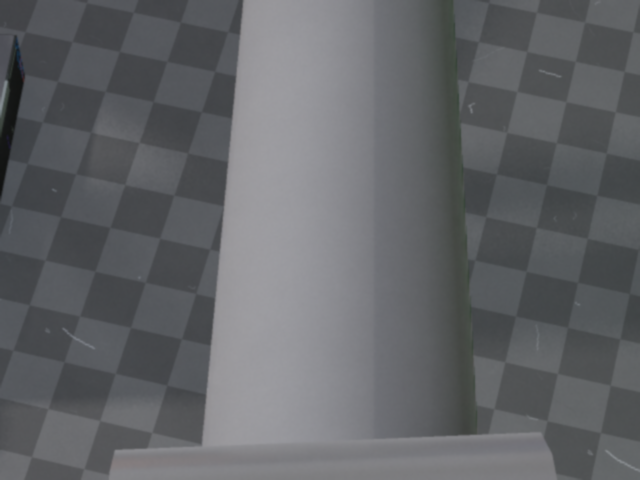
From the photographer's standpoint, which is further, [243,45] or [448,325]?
[243,45]

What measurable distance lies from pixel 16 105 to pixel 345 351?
0.48 m

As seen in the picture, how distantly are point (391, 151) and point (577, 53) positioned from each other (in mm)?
433

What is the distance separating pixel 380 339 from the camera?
415mm

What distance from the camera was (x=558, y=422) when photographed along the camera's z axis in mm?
809

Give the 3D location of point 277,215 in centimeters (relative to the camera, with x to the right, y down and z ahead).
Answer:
(-0.8, -0.5, 45.2)

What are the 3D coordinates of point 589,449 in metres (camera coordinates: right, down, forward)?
(0.095, 0.074, 0.804)

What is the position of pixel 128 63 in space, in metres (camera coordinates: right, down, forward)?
(-0.074, -0.069, 0.886)

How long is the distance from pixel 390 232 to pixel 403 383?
4.5 cm

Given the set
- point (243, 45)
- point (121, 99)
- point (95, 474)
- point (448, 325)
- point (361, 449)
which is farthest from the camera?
point (121, 99)

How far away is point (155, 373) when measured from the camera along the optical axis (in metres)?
0.82

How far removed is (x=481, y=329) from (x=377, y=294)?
406mm

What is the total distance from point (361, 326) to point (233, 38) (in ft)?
1.59

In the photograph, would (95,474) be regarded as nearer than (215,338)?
No

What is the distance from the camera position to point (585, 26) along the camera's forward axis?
35.23 inches

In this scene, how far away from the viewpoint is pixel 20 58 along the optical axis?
86.9cm

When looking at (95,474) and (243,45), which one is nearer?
(243,45)

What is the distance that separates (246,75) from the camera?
0.51m

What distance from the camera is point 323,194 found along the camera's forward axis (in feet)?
1.48

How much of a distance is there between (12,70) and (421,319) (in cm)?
45.7

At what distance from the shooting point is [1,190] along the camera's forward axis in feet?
2.80

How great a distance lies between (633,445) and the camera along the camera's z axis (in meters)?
0.81

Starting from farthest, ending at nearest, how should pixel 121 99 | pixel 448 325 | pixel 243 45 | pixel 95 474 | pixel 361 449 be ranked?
pixel 121 99
pixel 95 474
pixel 243 45
pixel 448 325
pixel 361 449
